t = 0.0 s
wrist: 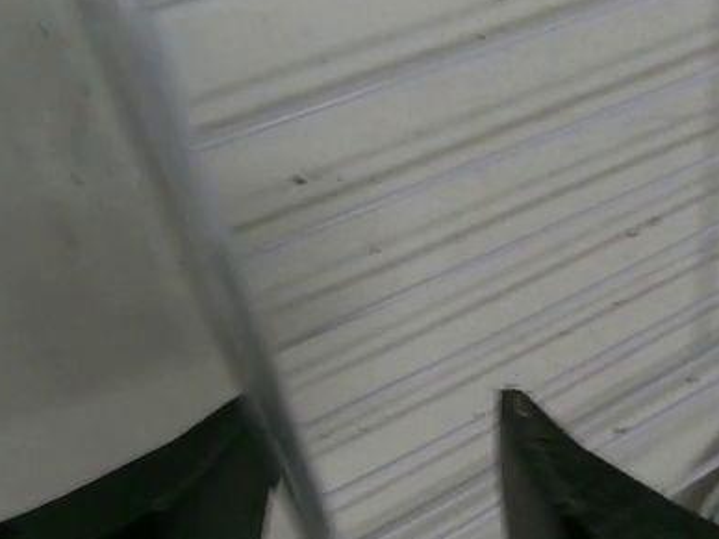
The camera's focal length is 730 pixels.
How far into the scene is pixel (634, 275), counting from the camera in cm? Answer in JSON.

{"answer_cm": 28.4}

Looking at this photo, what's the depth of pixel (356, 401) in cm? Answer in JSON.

{"answer_cm": 24.8}

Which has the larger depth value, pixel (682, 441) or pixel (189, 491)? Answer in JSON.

{"answer": "pixel (682, 441)"}

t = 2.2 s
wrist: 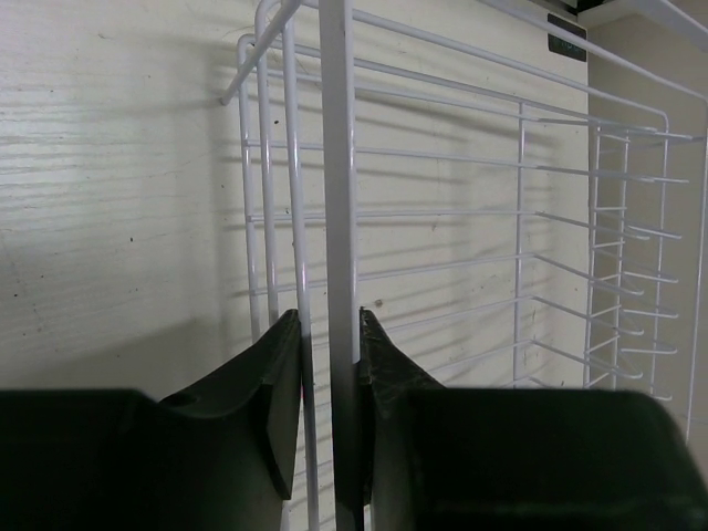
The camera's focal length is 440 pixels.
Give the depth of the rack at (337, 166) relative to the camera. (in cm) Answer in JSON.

{"answer_cm": 9.5}

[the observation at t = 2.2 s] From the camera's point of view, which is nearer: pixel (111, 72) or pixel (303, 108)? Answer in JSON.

{"answer": "pixel (111, 72)"}

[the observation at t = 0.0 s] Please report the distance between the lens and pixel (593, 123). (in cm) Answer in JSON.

{"answer_cm": 24.4}

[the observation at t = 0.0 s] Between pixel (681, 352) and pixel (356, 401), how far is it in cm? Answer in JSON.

{"answer_cm": 16.4}

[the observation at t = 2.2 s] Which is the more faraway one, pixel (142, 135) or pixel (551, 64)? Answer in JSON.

{"answer": "pixel (551, 64)"}

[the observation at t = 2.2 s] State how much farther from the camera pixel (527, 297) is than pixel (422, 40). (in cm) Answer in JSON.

{"answer_cm": 13.2}

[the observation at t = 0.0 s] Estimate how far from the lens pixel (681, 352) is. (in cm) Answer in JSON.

{"answer_cm": 32.0}

